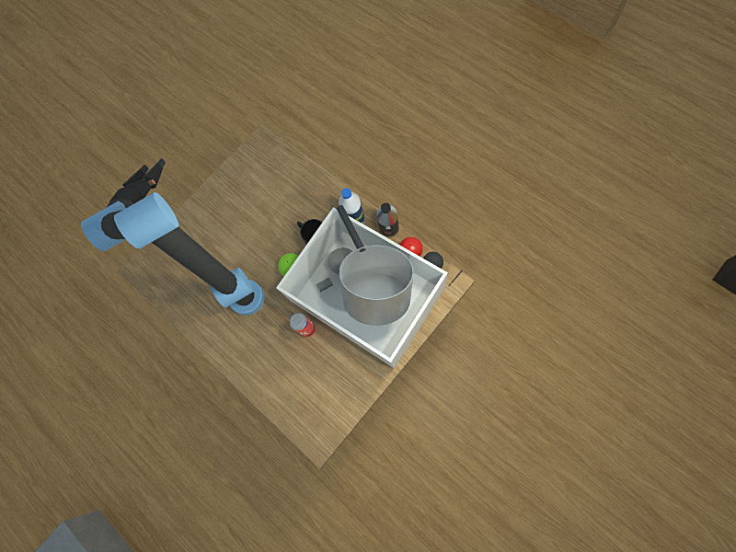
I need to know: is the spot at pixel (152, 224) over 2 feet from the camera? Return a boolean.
true

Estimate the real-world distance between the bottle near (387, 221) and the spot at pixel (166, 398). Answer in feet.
6

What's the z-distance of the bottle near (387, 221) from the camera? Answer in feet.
5

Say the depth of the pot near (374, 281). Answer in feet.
5

